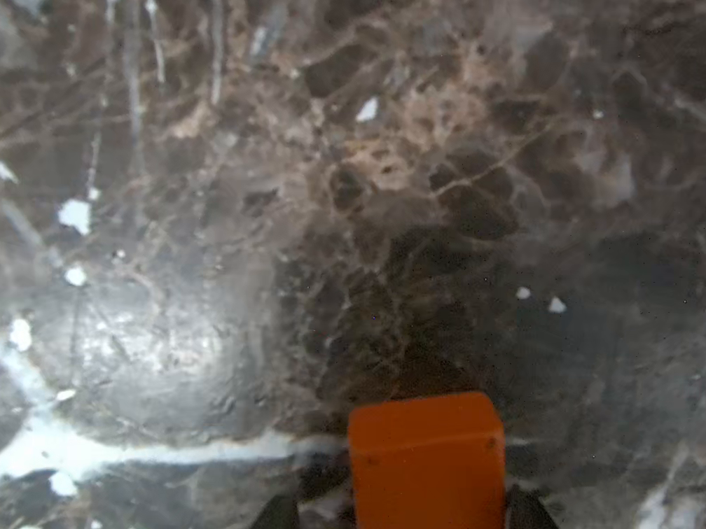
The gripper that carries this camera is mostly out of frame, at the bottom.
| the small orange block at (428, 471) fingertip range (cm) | 1.4 |
